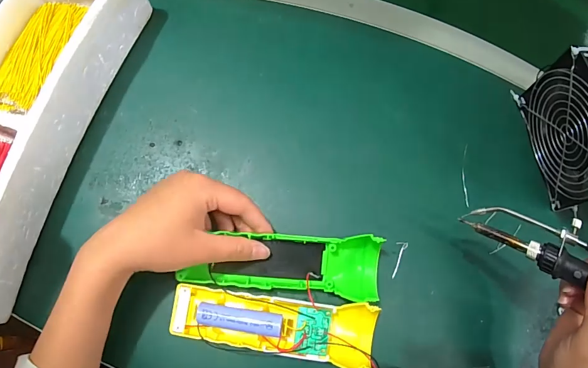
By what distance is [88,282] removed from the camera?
23.2 centimetres

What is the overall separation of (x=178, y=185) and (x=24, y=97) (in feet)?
0.669

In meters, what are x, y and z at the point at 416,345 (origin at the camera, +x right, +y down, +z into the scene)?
(0.110, 0.129, 0.295)

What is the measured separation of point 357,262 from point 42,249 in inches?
11.53

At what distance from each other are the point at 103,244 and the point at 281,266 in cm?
13.9

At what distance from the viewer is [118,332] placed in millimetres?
288

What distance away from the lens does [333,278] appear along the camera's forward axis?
0.983 ft

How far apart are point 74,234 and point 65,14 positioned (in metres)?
0.244

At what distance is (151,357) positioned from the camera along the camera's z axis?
28.6cm

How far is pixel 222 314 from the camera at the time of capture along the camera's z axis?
0.271m

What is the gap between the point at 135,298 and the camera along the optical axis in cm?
29.6

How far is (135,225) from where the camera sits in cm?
24.8

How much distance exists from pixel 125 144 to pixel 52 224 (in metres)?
0.107

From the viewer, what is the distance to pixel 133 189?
0.328m

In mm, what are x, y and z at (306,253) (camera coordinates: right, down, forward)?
(10, 54, 302)

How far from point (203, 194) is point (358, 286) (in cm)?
14.2

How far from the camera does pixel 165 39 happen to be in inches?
14.60

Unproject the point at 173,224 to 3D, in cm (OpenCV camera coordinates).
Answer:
(-8.2, 2.7, 25.3)
